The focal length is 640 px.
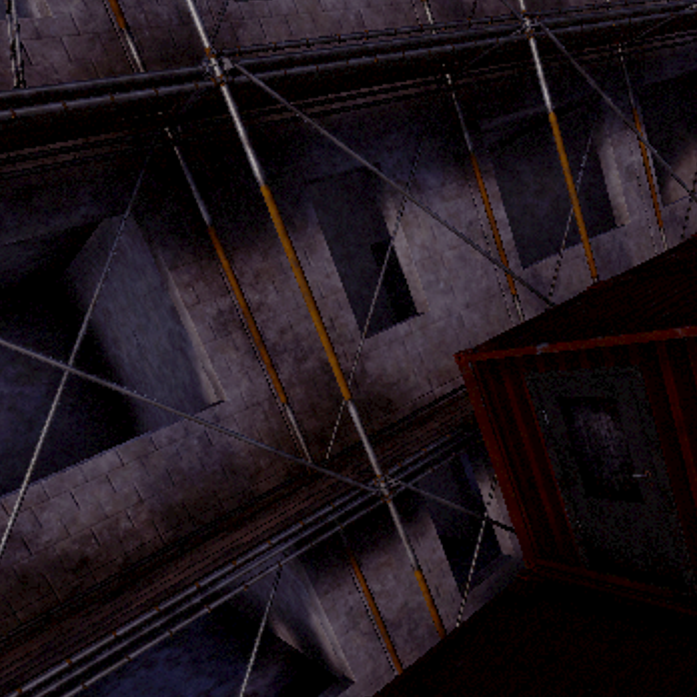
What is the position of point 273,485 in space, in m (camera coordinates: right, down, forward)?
(-0.86, 1.67, 7.64)

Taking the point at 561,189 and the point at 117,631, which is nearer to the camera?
the point at 117,631

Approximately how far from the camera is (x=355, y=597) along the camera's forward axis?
800 cm

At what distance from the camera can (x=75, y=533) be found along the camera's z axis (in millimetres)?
6610

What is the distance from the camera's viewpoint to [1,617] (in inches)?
245

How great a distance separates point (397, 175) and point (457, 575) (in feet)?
23.6

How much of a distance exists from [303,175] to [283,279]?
1307mm

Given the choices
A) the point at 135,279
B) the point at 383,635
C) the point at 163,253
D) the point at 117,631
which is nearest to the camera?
the point at 117,631

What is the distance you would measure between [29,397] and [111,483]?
8.08 m

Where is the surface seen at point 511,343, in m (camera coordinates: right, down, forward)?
(1.67, -0.03, 6.37)

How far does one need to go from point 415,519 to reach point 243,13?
6428 mm

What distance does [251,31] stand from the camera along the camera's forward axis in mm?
8132

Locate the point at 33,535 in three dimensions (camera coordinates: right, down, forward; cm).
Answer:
(-300, 186, 644)

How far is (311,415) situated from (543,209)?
12916 mm

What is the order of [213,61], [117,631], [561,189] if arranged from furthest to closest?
1. [561,189]
2. [213,61]
3. [117,631]

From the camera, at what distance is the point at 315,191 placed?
12713 millimetres

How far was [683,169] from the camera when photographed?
1463cm

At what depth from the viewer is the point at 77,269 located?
12553mm

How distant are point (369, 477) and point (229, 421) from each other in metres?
1.85

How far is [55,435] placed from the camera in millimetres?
13998

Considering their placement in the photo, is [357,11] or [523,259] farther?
[523,259]

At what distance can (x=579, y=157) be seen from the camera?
16.9 meters

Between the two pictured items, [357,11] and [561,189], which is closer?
[357,11]
